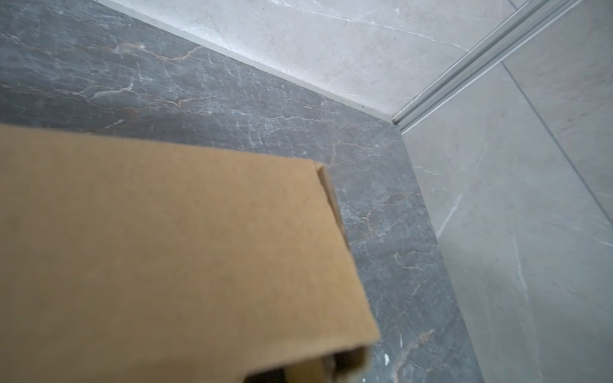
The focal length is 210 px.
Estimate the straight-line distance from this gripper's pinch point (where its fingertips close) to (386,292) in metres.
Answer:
0.24

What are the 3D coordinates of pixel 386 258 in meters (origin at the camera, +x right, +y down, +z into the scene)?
(0.136, 0.091, 0.311)

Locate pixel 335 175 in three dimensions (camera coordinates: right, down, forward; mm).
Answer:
(64, -23, 327)

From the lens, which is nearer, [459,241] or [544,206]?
[544,206]

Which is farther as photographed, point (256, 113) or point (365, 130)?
point (365, 130)

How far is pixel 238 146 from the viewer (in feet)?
0.87

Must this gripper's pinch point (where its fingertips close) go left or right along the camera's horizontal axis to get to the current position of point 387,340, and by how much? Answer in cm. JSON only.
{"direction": "right", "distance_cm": 11.6}

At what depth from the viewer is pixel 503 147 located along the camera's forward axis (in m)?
0.37

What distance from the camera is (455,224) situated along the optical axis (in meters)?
0.42

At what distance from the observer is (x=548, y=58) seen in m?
0.33

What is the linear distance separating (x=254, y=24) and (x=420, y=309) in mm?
460

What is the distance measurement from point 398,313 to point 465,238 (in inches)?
9.00

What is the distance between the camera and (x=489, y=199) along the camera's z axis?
376 millimetres

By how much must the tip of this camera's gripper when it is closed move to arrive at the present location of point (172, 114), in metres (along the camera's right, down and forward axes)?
(-0.135, -0.132, 0.148)

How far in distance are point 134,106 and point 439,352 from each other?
0.47m

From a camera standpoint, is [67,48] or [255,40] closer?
[67,48]

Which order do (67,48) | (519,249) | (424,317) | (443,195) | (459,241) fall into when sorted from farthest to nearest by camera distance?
1. (443,195)
2. (459,241)
3. (519,249)
4. (424,317)
5. (67,48)

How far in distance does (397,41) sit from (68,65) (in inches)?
17.42

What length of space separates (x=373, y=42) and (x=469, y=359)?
0.48m

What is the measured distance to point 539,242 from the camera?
0.32 metres

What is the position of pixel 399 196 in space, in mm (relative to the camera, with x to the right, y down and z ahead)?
(191, 8, 383)

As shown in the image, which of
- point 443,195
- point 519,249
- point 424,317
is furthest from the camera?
point 443,195

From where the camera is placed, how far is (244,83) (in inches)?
12.28

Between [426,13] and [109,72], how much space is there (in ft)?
1.43

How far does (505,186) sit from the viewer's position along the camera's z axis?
0.36 metres

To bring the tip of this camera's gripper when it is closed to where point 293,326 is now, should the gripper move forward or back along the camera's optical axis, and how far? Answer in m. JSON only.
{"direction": "back", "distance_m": 0.042}

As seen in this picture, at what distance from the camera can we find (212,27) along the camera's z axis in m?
0.32
